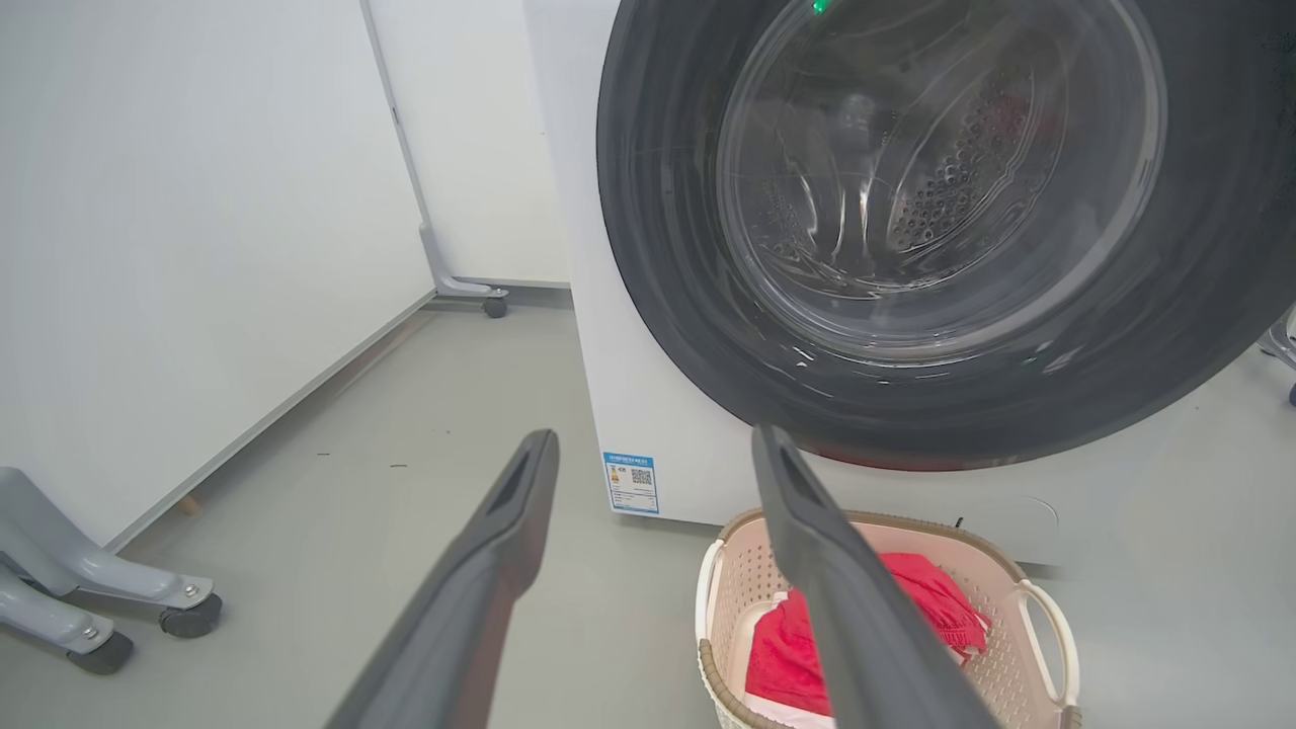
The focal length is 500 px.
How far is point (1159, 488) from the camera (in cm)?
77.6
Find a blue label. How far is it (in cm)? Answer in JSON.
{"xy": [631, 482], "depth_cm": 66.9}
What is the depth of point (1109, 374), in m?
0.37
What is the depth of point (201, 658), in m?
0.46
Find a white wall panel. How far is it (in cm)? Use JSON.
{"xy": [201, 253], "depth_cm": 68.0}
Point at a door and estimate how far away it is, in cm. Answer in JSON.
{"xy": [668, 253], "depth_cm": 45.0}
